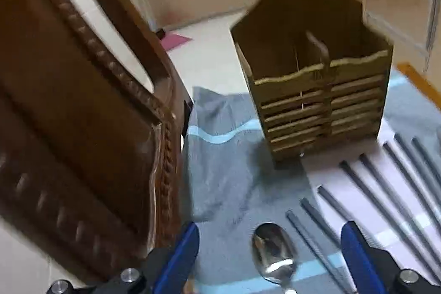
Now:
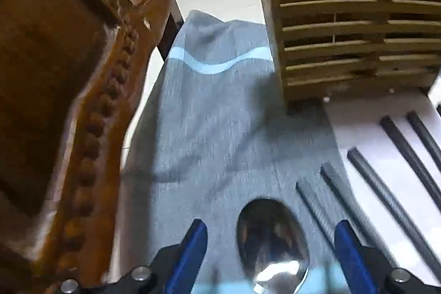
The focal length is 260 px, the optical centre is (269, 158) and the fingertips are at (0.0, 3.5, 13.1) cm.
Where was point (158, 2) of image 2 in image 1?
[176, 94]
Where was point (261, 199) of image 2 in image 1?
[264, 224]
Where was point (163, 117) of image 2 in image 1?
[192, 179]
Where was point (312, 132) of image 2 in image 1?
[293, 178]
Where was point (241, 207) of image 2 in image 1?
[252, 231]
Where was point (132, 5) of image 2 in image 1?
[163, 104]
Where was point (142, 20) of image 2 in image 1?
[170, 113]
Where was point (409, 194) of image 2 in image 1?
[362, 210]
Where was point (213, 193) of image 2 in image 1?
[233, 225]
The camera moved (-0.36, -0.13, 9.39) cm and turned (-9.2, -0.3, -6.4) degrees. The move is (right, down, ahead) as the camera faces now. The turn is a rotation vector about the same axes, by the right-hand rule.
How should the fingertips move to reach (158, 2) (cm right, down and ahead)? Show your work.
Same point in image 1: (176, 94)
Lens distortion: too large to triangulate
Depth by eye ~ 18.9 cm
Right of the camera ~ -10.0 cm
Down from the camera ~ -14.1 cm
From the fingertips = (right, down, depth) - fingertips = (-10.0, -14.1, 18.9) - (0.0, 3.5, 13.1) = (-10.0, -17.6, 5.8) cm
Between the fingers? no
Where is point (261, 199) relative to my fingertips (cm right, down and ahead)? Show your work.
Same point in image 1: (264, 224)
Lens distortion: too large to triangulate
Depth by eye ~ 15.6 cm
Right of the camera = (x - centre x) * depth / focal length = (261 - 269) * 15.6 / 260 = -0.5 cm
Down from the camera = (y - centre y) * depth / focal length = (199 - 158) * 15.6 / 260 = 2.5 cm
From the fingertips = (right, down, depth) - fingertips = (-0.5, 2.5, 15.6) - (0.0, 3.5, 13.1) = (-0.5, -1.0, 2.5) cm
Between the fingers? no
